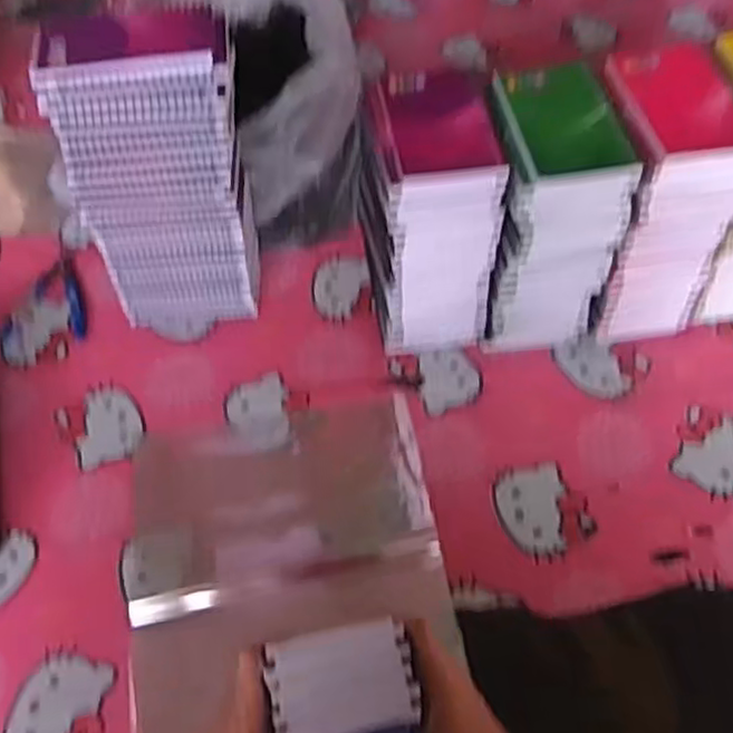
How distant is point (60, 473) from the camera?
67.9 centimetres

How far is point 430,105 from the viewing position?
598 mm

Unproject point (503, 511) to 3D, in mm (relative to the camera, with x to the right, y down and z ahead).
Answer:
(118, 124, 646)

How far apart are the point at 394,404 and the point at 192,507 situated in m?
0.205

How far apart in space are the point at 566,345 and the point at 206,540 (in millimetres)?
387

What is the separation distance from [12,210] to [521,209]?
2.638 ft

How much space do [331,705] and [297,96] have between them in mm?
536

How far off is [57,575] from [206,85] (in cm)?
41.5

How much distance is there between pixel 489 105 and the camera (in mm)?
593

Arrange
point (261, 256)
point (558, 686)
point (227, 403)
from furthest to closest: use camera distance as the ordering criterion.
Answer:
point (261, 256), point (227, 403), point (558, 686)

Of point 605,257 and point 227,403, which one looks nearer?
point 605,257

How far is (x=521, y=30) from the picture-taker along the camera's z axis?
1040mm

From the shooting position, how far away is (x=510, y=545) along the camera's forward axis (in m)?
0.628

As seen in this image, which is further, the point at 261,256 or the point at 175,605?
the point at 261,256

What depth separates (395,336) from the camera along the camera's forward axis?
72.0 centimetres

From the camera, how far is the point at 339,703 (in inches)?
17.46

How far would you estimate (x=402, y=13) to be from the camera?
109.3cm

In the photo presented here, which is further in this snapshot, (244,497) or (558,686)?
(244,497)

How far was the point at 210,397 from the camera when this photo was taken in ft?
2.351

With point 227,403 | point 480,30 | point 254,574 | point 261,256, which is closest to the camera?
point 254,574

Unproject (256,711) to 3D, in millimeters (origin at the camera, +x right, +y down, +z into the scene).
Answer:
(-69, 215, 469)

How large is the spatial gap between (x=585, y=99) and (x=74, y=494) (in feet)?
1.798

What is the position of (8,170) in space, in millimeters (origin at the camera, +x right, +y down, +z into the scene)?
(-506, -277, 1049)
